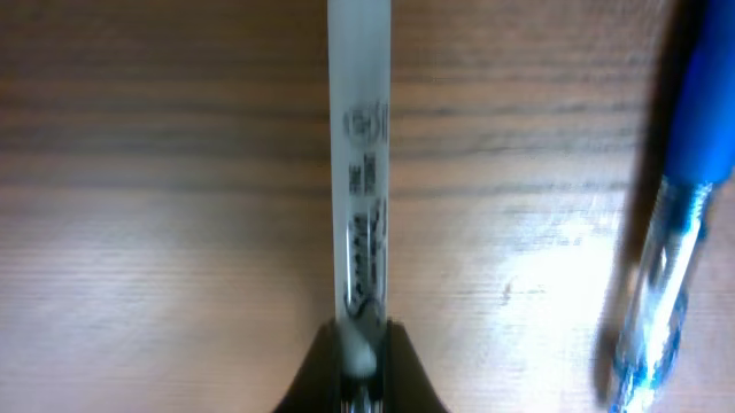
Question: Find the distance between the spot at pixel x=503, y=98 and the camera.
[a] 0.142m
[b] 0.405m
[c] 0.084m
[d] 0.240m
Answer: [c]

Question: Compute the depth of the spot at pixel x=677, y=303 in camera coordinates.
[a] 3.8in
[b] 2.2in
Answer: [a]

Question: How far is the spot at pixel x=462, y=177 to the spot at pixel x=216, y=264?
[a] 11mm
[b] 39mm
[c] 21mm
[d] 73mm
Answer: [d]

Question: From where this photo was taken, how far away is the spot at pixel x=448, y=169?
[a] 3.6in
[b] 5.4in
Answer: [a]

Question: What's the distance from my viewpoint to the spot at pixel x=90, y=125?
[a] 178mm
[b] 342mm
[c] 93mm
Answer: [c]

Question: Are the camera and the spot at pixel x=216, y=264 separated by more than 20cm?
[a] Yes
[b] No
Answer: [b]

